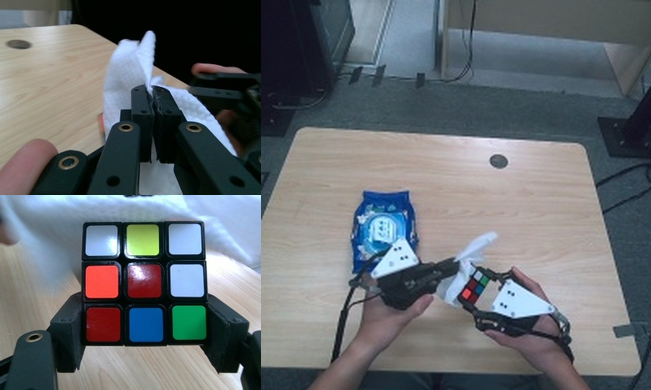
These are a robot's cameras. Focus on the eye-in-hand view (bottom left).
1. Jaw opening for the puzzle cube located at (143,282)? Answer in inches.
roughly 2.2 in
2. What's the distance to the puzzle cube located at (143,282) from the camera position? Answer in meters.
roughly 0.081 m
